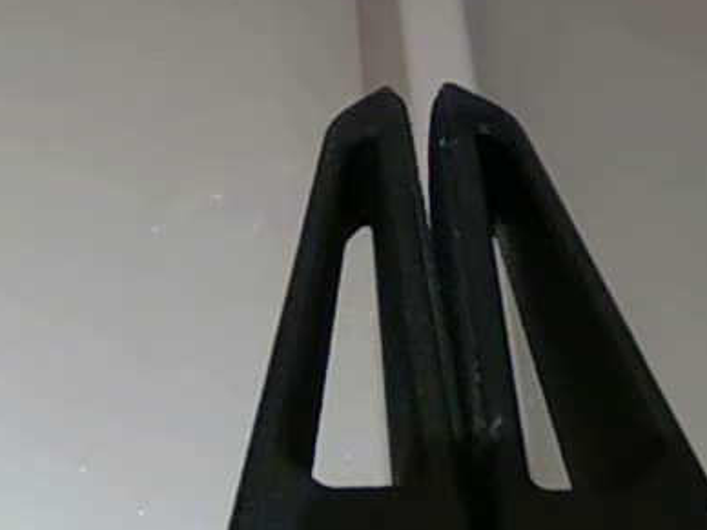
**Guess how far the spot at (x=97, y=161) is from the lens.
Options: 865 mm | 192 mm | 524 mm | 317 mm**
317 mm

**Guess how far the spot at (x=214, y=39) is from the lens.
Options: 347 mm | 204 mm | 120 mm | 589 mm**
347 mm

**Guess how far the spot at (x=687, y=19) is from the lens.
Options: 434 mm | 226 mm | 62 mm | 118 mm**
434 mm

